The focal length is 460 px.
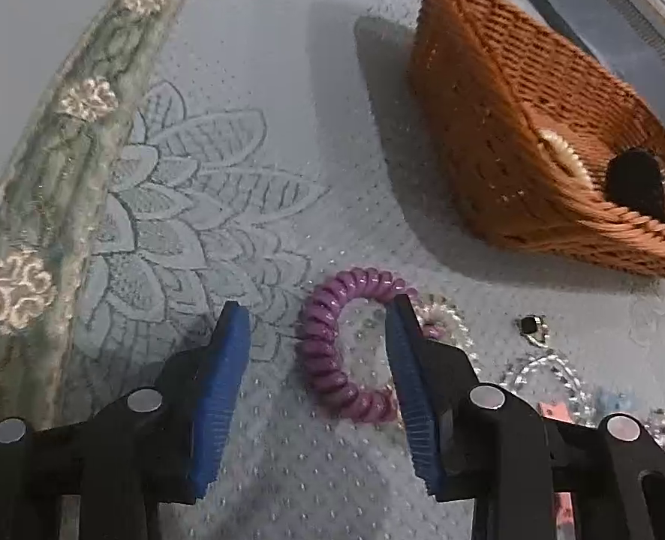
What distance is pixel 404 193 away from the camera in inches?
8.09

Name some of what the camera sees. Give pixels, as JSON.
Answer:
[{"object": "purple coil bracelet", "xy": [343, 352]}]

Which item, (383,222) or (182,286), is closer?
(182,286)

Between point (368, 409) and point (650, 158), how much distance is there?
25.6cm

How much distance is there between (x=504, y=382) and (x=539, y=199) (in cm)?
7.5

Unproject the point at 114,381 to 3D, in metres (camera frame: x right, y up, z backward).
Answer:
(-0.060, -0.033, -0.117)

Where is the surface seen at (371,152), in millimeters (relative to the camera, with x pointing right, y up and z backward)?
(18, 54, -210)

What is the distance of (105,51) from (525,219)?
198mm

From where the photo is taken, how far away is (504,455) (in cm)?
6.9

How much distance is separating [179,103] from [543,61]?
0.860 ft

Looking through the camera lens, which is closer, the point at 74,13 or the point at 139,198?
the point at 139,198

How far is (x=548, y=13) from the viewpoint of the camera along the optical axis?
728 millimetres

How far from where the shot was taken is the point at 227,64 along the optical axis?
0.200 meters

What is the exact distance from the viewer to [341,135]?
207 millimetres

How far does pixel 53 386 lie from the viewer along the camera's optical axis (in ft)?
0.352

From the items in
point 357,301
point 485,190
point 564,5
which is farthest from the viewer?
point 564,5

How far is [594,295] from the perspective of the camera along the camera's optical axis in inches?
9.50

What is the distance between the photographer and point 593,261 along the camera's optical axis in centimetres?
25.1
